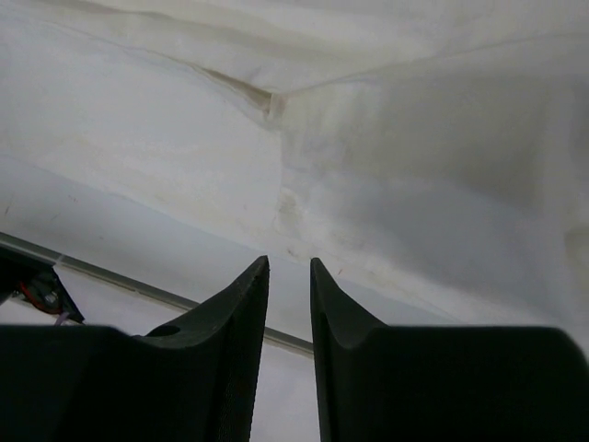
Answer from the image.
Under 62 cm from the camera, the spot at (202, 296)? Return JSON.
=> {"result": true}
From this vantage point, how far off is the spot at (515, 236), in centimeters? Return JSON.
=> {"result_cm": 17.4}
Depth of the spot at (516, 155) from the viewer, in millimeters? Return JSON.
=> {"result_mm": 151}
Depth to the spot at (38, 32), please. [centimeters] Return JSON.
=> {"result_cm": 19.7}
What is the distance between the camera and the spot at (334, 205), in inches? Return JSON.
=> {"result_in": 7.8}
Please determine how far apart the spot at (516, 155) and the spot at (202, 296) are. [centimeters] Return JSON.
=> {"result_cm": 25.4}
